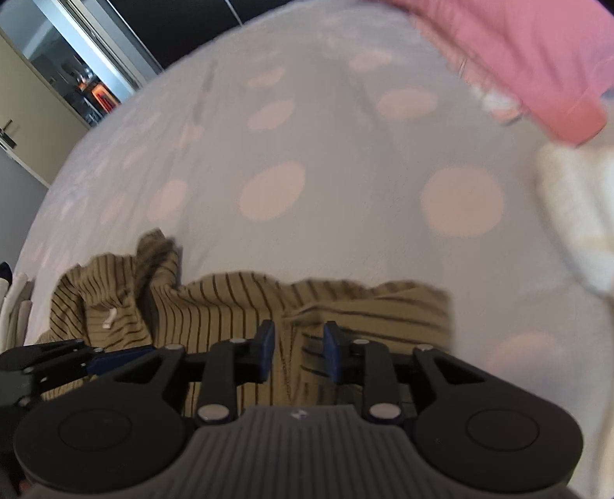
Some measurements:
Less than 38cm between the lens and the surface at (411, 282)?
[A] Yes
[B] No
A
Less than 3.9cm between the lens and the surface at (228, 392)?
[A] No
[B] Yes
A
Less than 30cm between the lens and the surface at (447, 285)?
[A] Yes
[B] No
A
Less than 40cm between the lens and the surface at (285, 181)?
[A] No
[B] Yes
B
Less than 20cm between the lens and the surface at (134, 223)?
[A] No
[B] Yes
A
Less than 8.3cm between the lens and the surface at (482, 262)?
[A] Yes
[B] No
B
